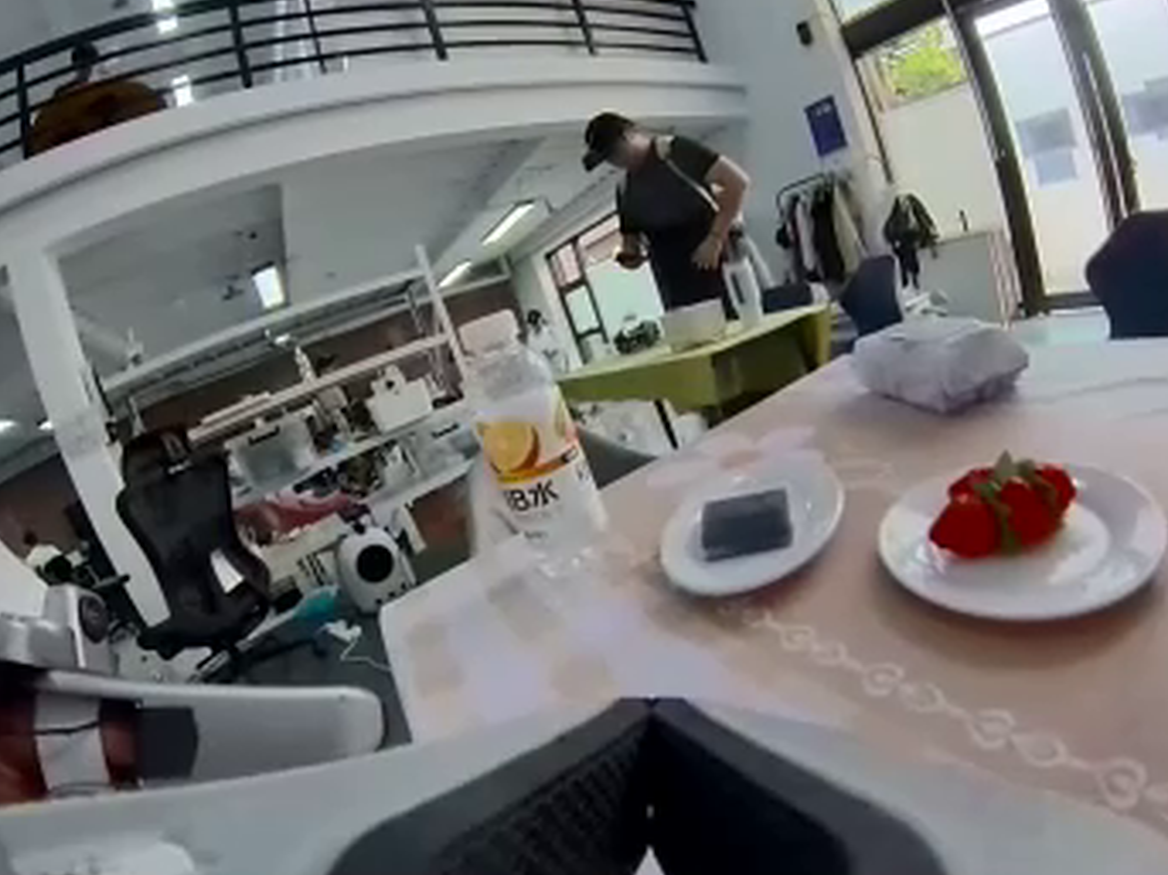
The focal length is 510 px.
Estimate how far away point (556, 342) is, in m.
5.402
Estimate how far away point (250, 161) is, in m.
2.119
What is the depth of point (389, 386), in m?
2.695
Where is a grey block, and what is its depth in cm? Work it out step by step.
Pixel: (750, 526)
Endpoints: (700, 533), (790, 515)
Size in the image = sqrt((790 - 700)^2 + (533 - 515)^2) = 92 px
Actual size ≈ 5.8 cm
Depth = focal length * actual size / size in the image = 510 * 5.8 / 92 = 32.2 cm
